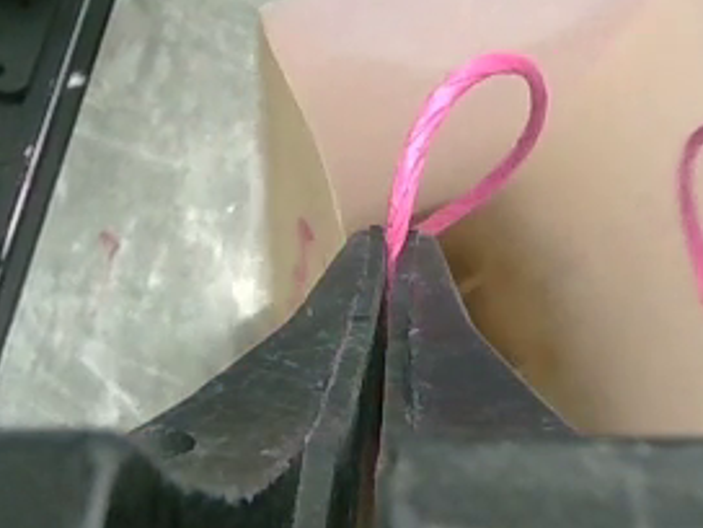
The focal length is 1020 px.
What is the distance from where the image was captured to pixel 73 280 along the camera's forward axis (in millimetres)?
468

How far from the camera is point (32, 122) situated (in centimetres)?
48.6

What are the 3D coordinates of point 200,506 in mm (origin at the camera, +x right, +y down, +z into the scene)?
(-6, 10, 44)

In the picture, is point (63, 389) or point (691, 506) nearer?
point (691, 506)

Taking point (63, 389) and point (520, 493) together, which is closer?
point (520, 493)

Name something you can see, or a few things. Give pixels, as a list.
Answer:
- pink handle (461, 138)

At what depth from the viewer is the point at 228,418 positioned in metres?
0.083

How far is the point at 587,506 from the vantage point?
0.033 meters

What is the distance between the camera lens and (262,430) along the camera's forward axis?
0.263ft

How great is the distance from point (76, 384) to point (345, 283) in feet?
1.172

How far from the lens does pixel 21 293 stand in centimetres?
46.0

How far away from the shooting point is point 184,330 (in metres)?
0.475

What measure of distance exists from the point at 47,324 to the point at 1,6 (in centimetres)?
15.9

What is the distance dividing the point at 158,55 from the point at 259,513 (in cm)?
49.5

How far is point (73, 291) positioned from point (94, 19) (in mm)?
143

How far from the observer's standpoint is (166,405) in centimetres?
46.2

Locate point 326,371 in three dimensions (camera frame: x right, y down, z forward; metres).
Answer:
(-0.002, 0.009, 0.094)
